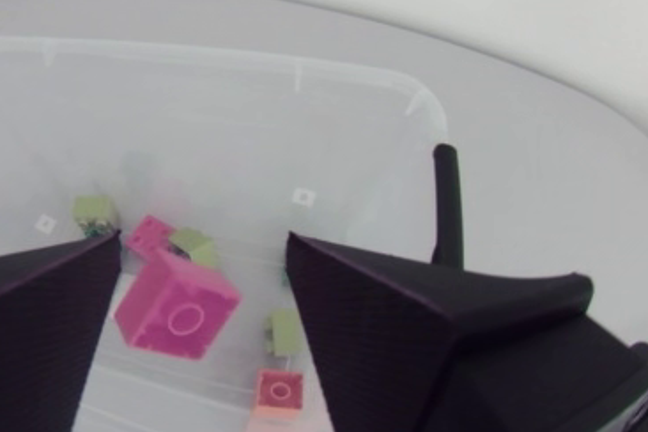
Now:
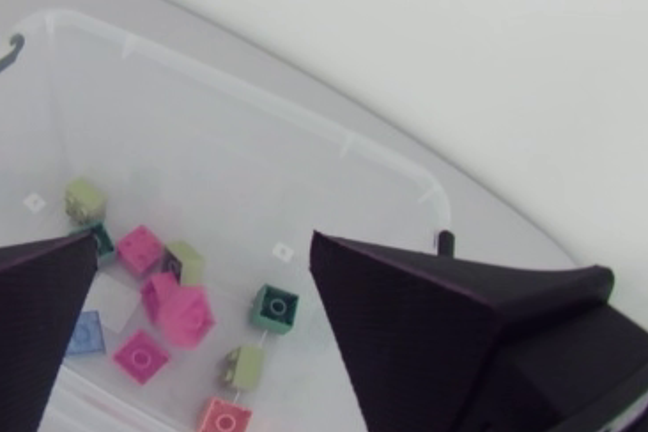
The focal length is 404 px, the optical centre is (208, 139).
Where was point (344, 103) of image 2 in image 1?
[332, 18]
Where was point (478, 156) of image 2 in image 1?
[491, 31]
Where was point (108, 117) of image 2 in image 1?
[67, 124]
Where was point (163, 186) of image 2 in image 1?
[147, 172]
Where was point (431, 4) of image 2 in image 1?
out of view
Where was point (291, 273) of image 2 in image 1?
[316, 217]
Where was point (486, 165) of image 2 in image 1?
[502, 39]
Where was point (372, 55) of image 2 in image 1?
out of view
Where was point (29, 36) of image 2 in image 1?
out of view
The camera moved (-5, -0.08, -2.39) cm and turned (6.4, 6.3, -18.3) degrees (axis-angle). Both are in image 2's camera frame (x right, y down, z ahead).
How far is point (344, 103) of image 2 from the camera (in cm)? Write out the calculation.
Same point in image 1: (332, 18)
Lens distortion: too large to triangulate
Depth by eye ≈ 52.2 cm
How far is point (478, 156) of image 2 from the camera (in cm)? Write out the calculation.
Same point in image 1: (491, 31)
Lens distortion: too large to triangulate
Depth by eye ≈ 46.8 cm
